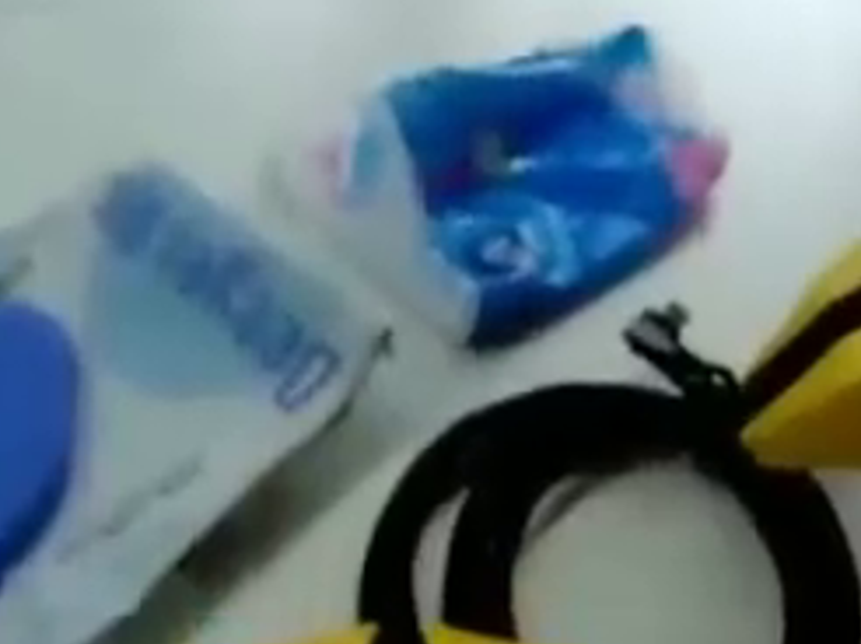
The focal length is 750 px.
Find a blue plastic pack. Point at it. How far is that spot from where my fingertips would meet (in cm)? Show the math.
Where the fingertips would meet: at (379, 604), depth ≈ 12.4 cm
Blue plastic pack: at (498, 194), depth ≈ 21.3 cm
Forward = object depth - fingertip depth = 21.3 - 12.4 = 8.9 cm
Right of the fingertips ≈ 3.3 cm
Down from the fingertips ≈ -8.6 cm
Straight-line distance = √(forward² + right² + down²) = √(8.9² + 3.3² + (-8.6)²) = 12.8 cm
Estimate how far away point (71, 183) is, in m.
0.23
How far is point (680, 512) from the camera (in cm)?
15.4
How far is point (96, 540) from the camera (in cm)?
12.8
